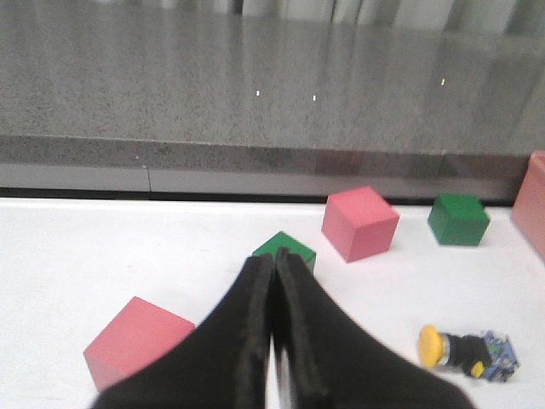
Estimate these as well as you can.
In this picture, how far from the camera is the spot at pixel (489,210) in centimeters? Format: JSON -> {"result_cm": 58.3}
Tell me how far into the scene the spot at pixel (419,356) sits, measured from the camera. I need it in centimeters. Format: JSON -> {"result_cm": 39.6}
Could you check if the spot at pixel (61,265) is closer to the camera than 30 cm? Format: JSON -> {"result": false}
